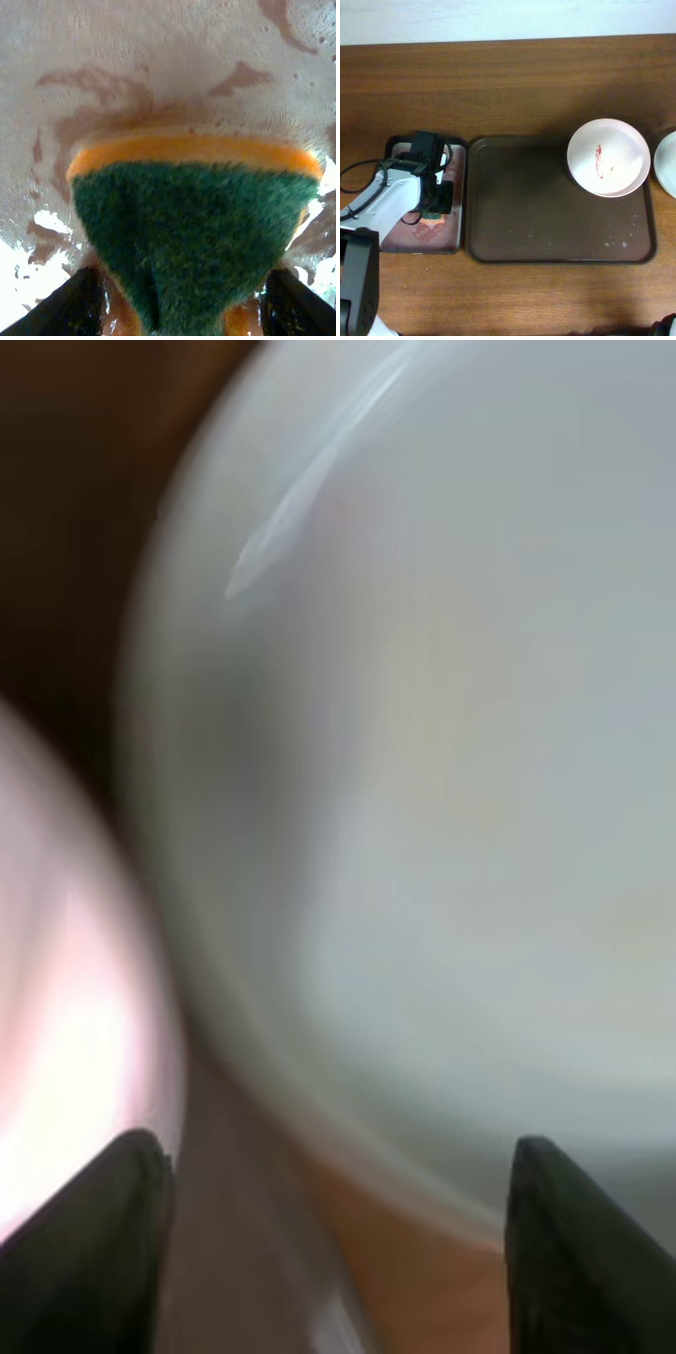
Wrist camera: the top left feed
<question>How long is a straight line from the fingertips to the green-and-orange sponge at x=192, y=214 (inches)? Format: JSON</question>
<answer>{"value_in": 1.3}</answer>
